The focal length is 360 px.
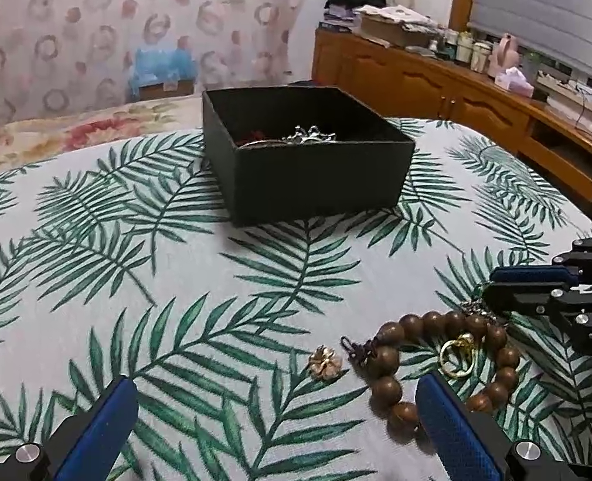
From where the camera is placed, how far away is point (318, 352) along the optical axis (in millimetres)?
157

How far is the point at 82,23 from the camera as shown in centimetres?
140.6

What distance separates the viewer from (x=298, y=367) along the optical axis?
156 mm

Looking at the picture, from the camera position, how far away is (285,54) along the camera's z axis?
204.1 cm

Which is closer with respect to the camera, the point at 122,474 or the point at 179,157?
the point at 122,474

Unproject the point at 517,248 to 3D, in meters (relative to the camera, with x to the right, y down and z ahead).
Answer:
(0.181, 0.002, 0.254)

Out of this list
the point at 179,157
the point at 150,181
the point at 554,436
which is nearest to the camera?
the point at 554,436

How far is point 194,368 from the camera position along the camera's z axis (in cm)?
15.0

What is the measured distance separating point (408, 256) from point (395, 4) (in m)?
2.174

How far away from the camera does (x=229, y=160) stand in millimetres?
210

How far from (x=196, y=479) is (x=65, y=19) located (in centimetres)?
210.6

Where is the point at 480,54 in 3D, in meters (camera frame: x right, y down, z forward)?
(0.903, -0.929, 1.434)

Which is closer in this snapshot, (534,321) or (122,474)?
(122,474)

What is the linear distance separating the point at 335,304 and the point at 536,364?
0.127 m

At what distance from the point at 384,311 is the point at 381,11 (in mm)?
1903

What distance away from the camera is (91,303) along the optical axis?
6.65 inches

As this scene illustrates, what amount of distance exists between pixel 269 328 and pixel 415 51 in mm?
1791

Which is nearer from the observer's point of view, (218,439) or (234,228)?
(218,439)

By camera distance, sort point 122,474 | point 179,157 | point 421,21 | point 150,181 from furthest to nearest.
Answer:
point 421,21
point 179,157
point 150,181
point 122,474

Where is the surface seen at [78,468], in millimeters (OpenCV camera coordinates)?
(-50, 52, 60)

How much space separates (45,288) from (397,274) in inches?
8.30

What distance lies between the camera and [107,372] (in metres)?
0.140

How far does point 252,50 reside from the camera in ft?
6.383
